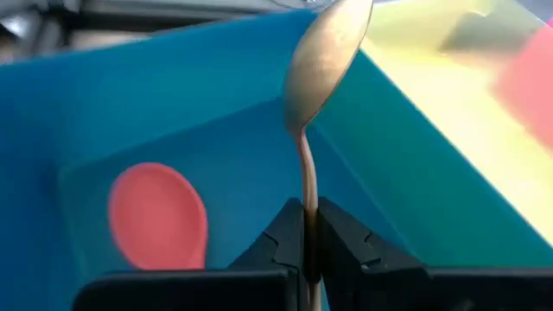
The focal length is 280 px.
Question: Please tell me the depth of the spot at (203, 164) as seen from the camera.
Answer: The spot at (203, 164) sits 0.181 m from the camera.

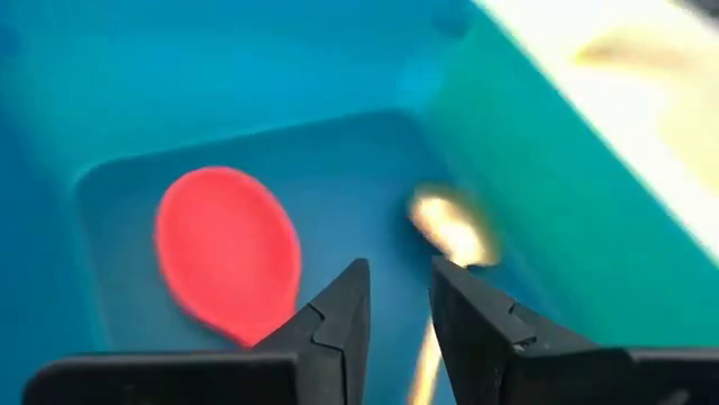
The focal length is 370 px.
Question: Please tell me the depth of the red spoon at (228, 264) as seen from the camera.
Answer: The red spoon at (228, 264) sits 0.135 m from the camera.

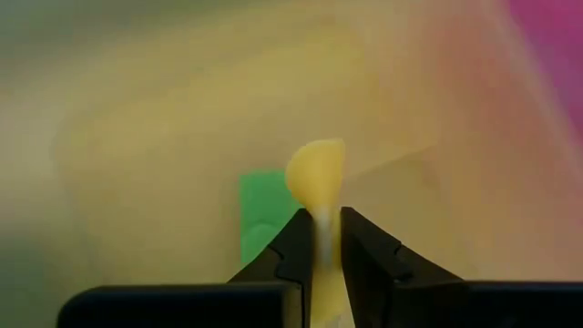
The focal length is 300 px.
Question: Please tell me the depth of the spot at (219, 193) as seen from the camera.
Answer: The spot at (219, 193) sits 0.142 m from the camera.

